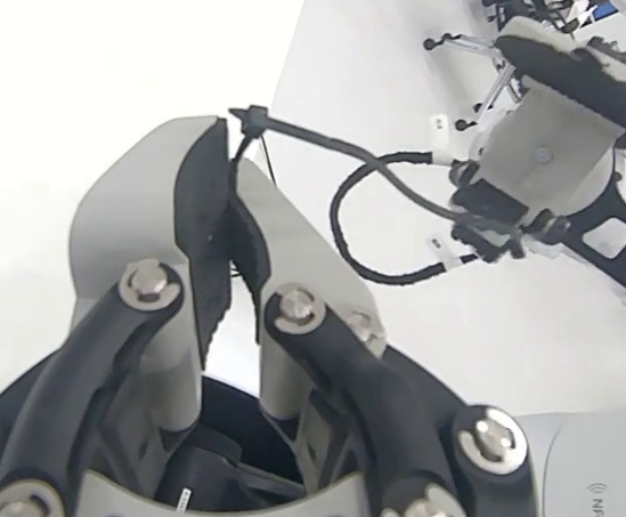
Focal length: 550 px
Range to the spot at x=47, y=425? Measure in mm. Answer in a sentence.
Relative to the camera, the spot at x=47, y=425 sits at a depth of 70 millimeters.
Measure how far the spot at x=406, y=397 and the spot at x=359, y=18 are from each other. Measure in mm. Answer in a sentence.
The 3D distance between the spot at x=406, y=397 and the spot at x=359, y=18 comes to 2595 millimeters.
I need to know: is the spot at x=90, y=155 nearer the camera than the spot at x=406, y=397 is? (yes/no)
no
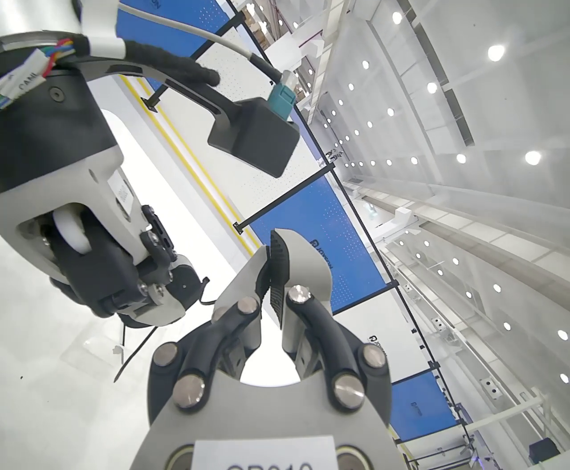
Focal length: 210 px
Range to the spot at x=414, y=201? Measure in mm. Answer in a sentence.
Relative to the camera, the spot at x=414, y=201 sits at a depth of 4682 millimeters.
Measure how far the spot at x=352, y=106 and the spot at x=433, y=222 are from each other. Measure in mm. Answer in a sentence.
The 3D distance between the spot at x=352, y=106 and the spot at x=433, y=222 comes to 3159 millimeters.
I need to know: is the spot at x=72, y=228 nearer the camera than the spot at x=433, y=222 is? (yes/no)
yes
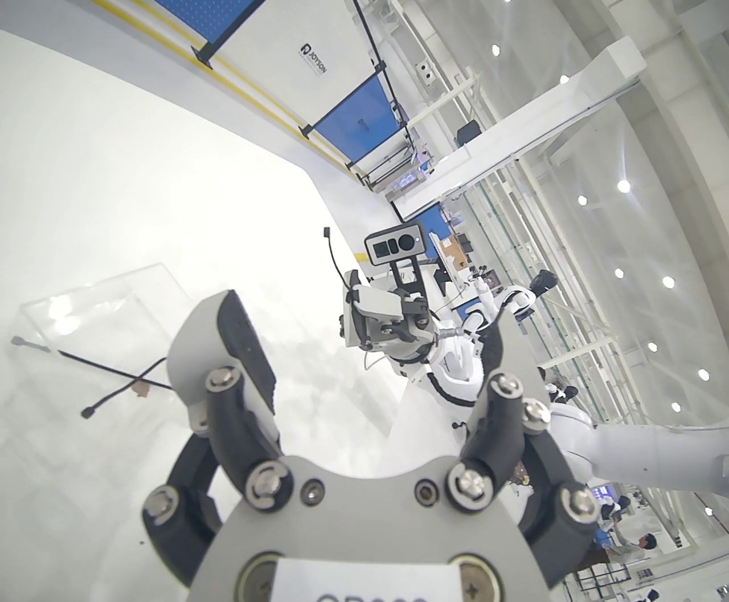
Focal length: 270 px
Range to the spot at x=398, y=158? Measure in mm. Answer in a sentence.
Relative to the camera, the spot at x=398, y=158 sits at a depth of 4671 millimeters.
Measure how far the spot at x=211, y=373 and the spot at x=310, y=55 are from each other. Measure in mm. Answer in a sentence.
The 3D distance between the spot at x=211, y=373 and the spot at x=310, y=55 comes to 3118 millimeters.
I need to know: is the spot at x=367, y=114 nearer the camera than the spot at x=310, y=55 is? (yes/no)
no
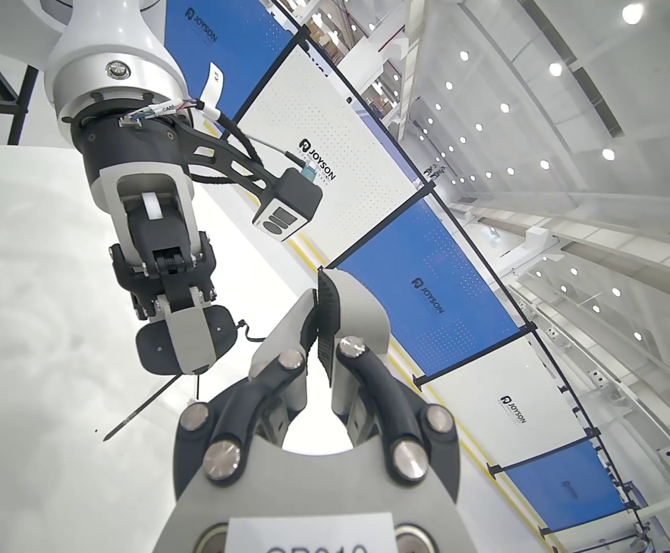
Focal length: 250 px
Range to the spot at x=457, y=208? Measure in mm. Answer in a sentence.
Relative to the camera, the spot at x=457, y=208 sits at a depth of 5186 millimeters.
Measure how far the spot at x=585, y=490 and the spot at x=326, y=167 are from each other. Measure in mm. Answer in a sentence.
The 3D distance between the spot at x=585, y=490 and the spot at x=326, y=167 comes to 4155 millimeters.
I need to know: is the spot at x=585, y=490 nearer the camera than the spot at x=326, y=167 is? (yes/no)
no
